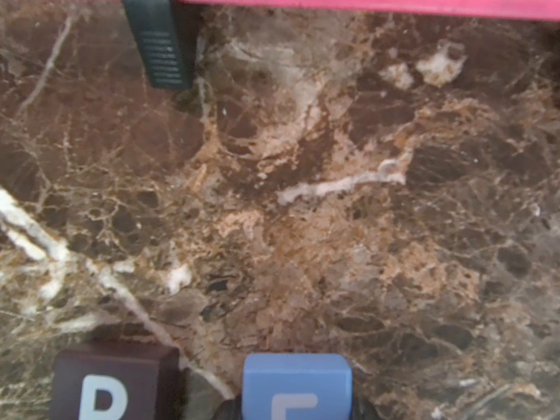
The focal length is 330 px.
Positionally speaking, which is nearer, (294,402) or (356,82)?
(294,402)

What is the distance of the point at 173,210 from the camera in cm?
11.1

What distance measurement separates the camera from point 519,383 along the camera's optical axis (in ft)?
0.32

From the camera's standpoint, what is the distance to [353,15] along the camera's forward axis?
0.377 ft

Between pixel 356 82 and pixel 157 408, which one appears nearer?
pixel 157 408

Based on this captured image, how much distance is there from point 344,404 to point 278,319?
0.03m

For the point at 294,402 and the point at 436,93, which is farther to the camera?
the point at 436,93

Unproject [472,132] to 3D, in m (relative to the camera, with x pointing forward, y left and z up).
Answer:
(0.107, -0.064, 0.024)

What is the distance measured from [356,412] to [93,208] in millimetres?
100

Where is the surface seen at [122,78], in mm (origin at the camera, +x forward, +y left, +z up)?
(118, 54, 42)

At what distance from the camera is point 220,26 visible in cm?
11.8

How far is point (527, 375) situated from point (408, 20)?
0.11 metres

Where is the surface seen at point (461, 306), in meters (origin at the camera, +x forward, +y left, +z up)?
(0.100, -0.058, -0.029)

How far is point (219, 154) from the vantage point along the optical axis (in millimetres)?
112

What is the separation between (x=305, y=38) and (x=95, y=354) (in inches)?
4.47

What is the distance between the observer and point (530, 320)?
0.10m

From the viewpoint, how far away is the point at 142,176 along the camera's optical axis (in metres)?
0.11

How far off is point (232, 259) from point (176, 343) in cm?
3.1

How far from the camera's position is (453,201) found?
0.10 meters

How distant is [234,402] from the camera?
8.6 centimetres

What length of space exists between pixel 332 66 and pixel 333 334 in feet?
0.27
